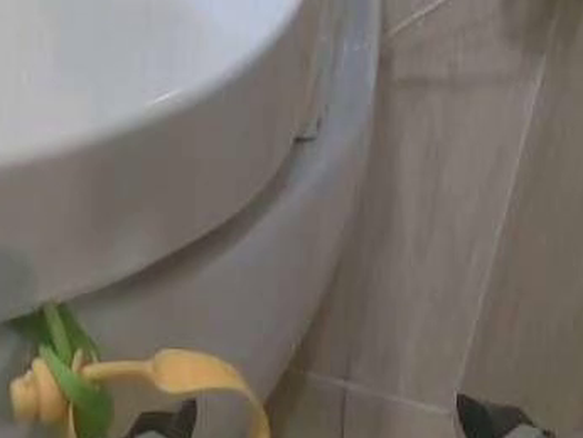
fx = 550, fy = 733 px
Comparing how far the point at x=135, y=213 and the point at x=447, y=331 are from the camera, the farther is the point at x=447, y=331.
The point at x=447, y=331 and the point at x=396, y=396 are 0.12 meters apart.
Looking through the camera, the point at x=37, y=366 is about 0.18 meters away.
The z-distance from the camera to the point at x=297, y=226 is 0.33 meters.
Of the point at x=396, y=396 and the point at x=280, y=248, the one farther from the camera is the point at x=396, y=396.
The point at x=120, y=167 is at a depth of 0.19 meters.
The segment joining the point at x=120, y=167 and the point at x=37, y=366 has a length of 0.06 meters.
